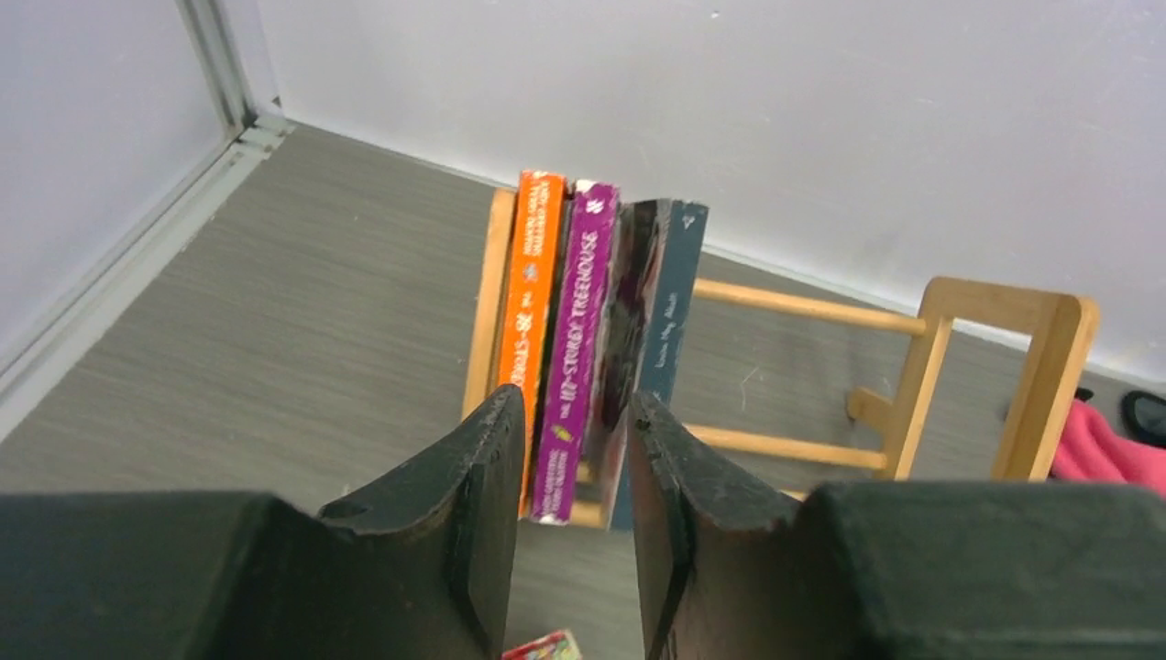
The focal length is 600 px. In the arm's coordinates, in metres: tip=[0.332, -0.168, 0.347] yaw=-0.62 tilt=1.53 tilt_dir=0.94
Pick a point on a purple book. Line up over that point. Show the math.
Purple book: pixel (572, 392)
Going straight down, the gripper lands at: (480, 647)
Offset right in the image ≈ 0.028 m
Offset up in the image ≈ 0.100 m
Image right, in the arm's axes = (cos(yaw), sin(yaw)) = (cos(-0.62), sin(-0.62)) = (0.814, -0.581)
Image up, in the arm's axes = (-sin(yaw), cos(yaw)) = (0.581, 0.814)
Move = offset right × image right + offset up × image up = 0.028 × (0.814, -0.581) + 0.100 × (0.581, 0.814) = (0.081, 0.065) m
Target = tip + move = (0.332, -0.168) + (0.081, 0.065) = (0.413, -0.103) m
Distance to move = √(0.081² + 0.065²) = 0.104 m
Already lined up (within 0.02 m)? 0.104 ≥ 0.02, so no
